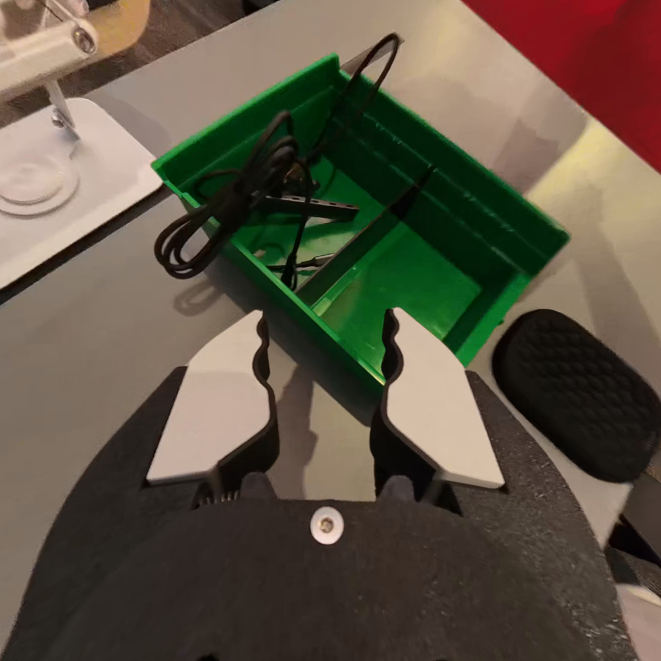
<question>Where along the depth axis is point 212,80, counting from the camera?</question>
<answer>14.6 in.</answer>
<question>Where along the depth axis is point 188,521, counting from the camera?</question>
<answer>1.9 in.</answer>
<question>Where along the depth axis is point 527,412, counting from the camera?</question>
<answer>11.4 in.</answer>
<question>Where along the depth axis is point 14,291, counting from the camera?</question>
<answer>10.6 in.</answer>
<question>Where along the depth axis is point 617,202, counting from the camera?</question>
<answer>15.8 in.</answer>
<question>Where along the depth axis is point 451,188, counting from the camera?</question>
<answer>10.9 in.</answer>
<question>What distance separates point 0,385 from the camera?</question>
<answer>9.7 in.</answer>
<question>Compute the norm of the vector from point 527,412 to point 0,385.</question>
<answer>19.8 in.</answer>
